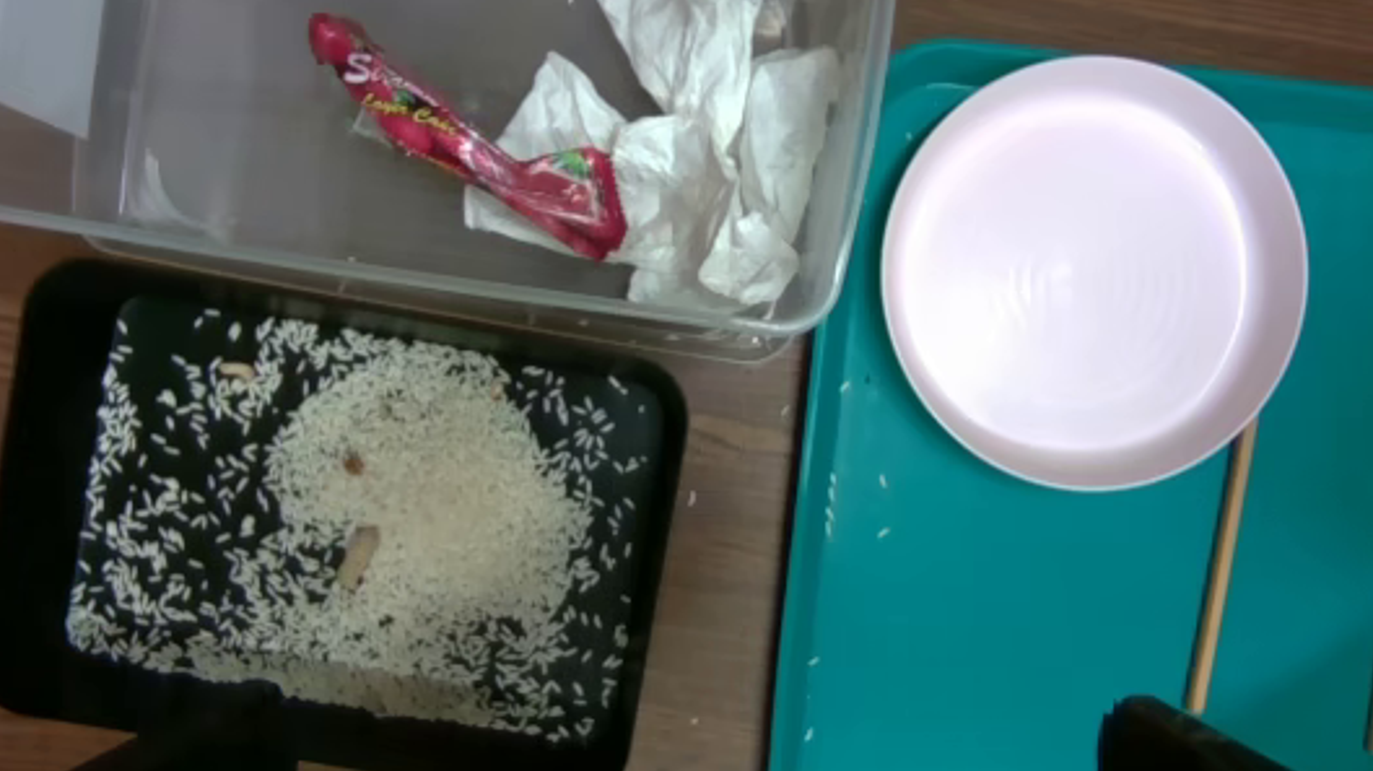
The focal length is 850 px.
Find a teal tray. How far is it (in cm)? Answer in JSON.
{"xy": [977, 624], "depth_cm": 38.5}
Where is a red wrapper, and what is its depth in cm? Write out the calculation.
Pixel: (556, 185)
Opposite edges: (309, 41), (626, 223)
Span in the image = √((626 − 309)² + (223 − 41)²) = 366 px
Physical span ≈ 13.5 cm
Depth = focal length × physical span ÷ span in the image = 850 × 13.5 ÷ 366 = 31.4 cm
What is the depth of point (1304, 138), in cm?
38.6
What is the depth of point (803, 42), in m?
0.340
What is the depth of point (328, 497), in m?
0.374
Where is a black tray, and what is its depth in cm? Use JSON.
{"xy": [42, 678], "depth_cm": 37.0}
